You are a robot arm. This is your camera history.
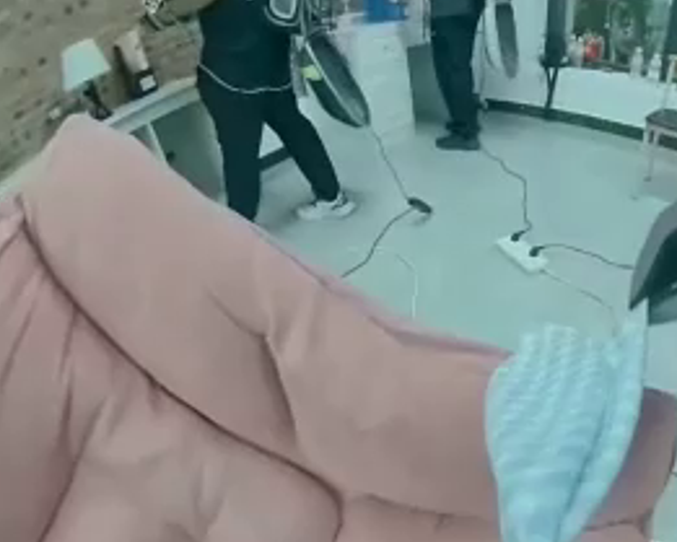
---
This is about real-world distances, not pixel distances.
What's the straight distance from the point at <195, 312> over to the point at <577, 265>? 132.6 cm
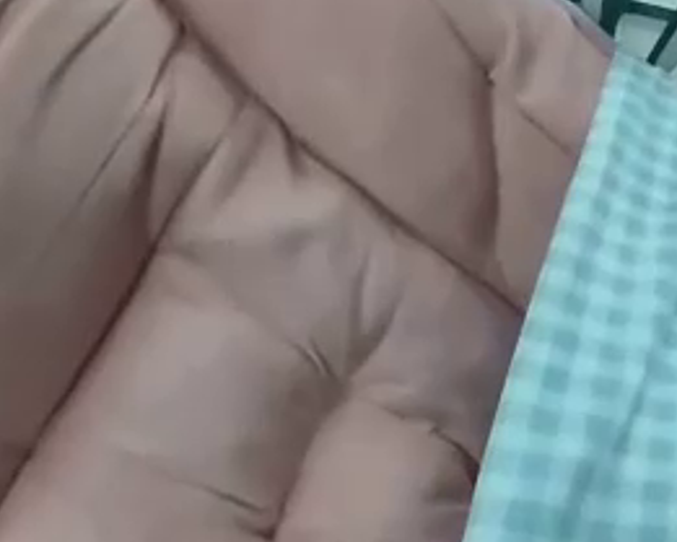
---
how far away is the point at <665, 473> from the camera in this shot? 10.8 cm
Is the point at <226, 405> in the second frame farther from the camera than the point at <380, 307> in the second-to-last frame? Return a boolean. false
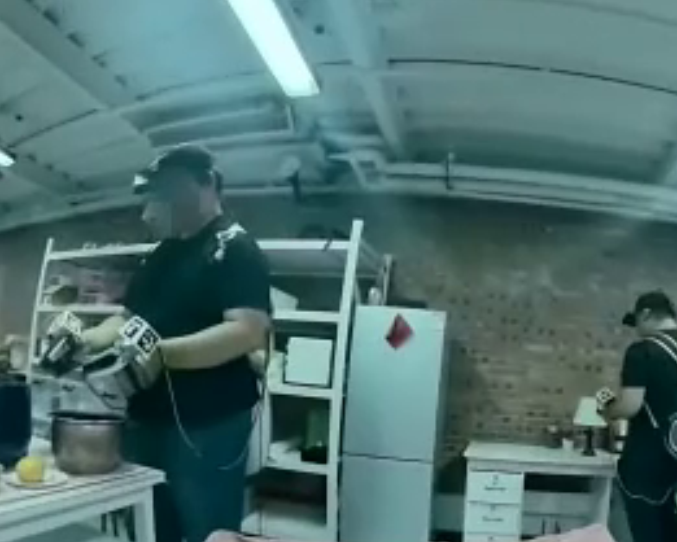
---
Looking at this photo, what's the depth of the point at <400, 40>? 215.0 cm
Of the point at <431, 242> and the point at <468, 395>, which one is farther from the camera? the point at <431, 242>
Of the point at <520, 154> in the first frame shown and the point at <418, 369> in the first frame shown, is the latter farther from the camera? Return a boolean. false
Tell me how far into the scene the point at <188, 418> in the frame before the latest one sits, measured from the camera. 22.5 cm
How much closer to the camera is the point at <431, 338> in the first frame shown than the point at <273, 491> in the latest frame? 212.4 cm
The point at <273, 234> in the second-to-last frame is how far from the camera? 26.2 cm
